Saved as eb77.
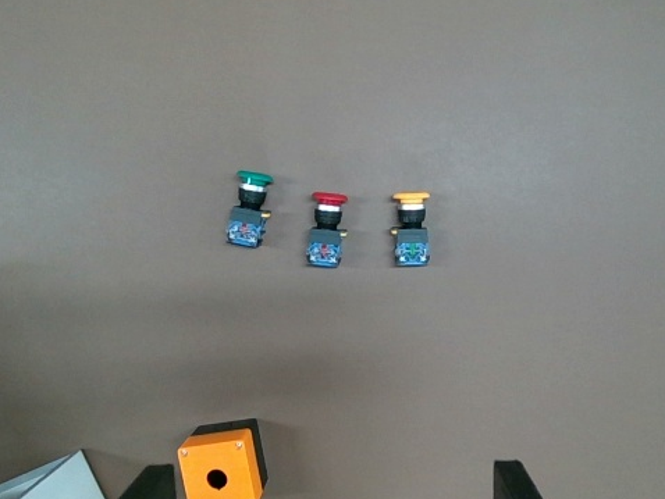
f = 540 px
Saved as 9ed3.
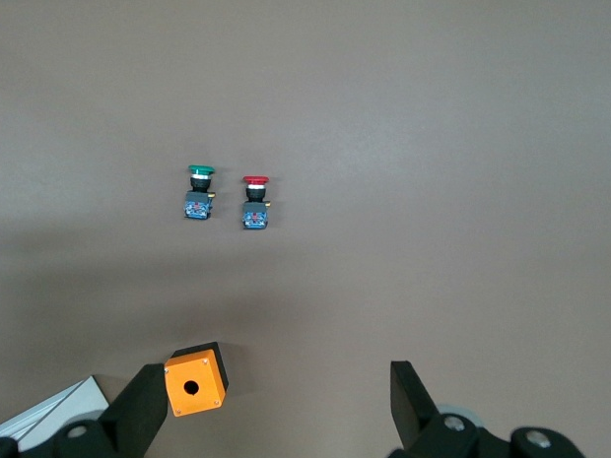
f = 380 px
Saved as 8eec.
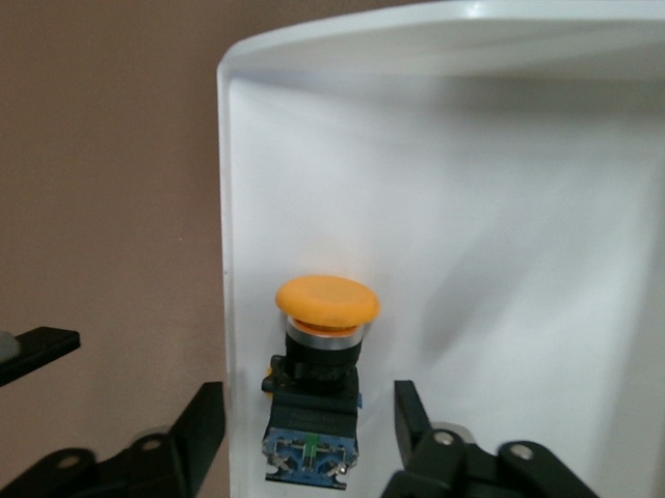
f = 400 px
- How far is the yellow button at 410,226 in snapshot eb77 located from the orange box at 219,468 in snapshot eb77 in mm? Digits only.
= 324
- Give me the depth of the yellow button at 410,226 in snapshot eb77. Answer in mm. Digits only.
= 568
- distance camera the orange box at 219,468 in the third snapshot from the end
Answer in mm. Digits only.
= 561
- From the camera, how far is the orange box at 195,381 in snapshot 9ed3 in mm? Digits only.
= 558
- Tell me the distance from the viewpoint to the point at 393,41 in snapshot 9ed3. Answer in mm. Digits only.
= 564
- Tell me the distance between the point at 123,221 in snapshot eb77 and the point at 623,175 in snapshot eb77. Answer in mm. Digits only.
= 549
